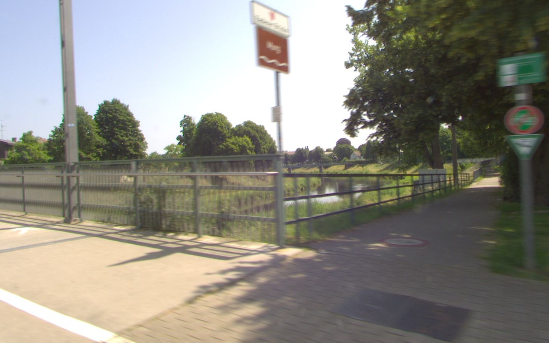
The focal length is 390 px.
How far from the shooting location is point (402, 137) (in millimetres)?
14211

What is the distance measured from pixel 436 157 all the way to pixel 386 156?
2243 centimetres

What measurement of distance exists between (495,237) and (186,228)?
16.9ft

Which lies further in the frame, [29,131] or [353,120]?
[29,131]

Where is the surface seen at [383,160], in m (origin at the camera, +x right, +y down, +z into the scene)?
(3.94, -0.39, 13.95)

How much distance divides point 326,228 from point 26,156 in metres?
74.3

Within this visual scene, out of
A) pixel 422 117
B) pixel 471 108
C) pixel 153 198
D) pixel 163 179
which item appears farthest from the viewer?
pixel 422 117

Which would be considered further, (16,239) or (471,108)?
(471,108)

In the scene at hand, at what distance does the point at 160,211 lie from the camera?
23.1 feet

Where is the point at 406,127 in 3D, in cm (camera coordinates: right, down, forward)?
(431, -139, 1252)

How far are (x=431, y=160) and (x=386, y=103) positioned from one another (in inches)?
883

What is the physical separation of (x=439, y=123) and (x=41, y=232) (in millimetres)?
11168

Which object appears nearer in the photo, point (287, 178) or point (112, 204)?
point (287, 178)

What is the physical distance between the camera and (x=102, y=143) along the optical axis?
8013cm

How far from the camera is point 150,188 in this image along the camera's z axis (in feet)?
23.6

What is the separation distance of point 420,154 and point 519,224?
30.3 metres

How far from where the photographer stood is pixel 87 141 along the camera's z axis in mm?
79475

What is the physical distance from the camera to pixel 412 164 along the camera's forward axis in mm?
36346

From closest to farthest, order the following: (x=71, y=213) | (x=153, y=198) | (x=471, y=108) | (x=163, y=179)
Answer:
(x=163, y=179) → (x=153, y=198) → (x=71, y=213) → (x=471, y=108)

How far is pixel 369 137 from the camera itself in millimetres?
16025

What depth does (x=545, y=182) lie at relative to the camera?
1340cm

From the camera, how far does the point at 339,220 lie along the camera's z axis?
27.9 ft

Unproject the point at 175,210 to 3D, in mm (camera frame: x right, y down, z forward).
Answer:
(-1710, 645, 6838)
